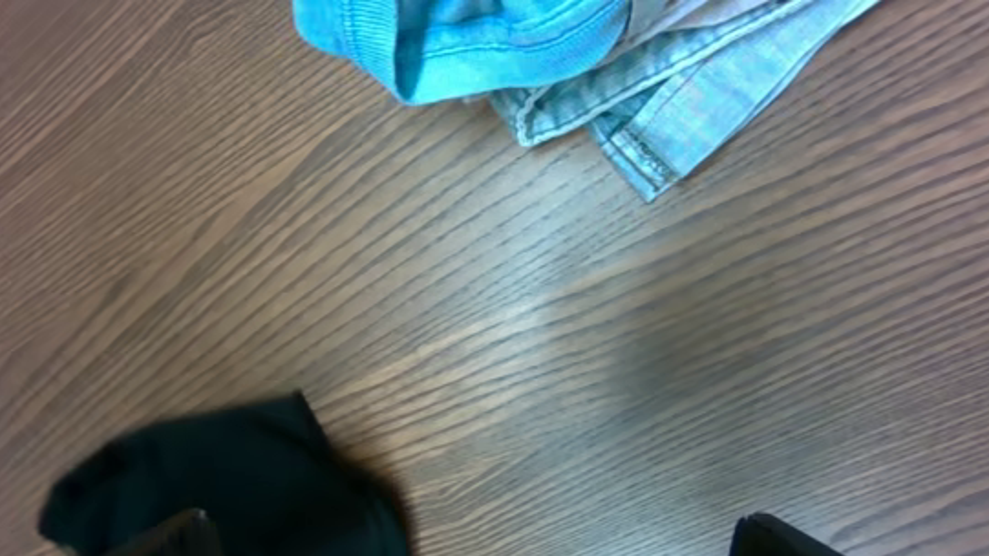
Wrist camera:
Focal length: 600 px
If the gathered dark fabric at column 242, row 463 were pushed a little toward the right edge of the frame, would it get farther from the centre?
no
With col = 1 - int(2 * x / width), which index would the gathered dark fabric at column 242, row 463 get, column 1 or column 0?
column 1
